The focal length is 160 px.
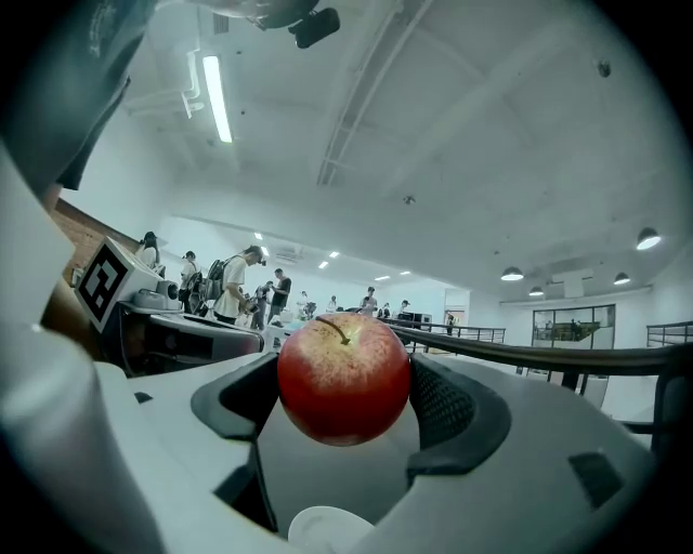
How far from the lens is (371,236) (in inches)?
131.00

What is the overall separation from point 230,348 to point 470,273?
5261mm

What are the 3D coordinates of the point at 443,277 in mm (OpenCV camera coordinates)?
(2493, 83, 3803)

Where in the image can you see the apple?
(344, 378)

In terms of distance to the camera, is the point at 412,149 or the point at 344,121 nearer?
the point at 344,121

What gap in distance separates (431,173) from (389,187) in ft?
2.85

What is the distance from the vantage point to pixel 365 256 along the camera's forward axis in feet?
10.77

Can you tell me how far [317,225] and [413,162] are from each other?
2032 mm

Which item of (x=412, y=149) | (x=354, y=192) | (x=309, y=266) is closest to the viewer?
(x=412, y=149)

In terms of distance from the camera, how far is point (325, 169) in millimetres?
2655

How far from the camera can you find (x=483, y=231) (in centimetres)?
313.0

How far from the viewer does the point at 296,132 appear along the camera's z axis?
196.5cm

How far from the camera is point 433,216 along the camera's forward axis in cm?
352.9

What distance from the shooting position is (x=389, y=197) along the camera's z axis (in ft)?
10.77

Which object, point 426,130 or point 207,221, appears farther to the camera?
point 207,221

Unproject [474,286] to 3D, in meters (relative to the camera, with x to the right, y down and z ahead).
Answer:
(3.680, 0.339, 3.945)

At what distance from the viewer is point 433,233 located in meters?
3.73

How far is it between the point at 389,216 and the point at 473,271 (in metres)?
2.97
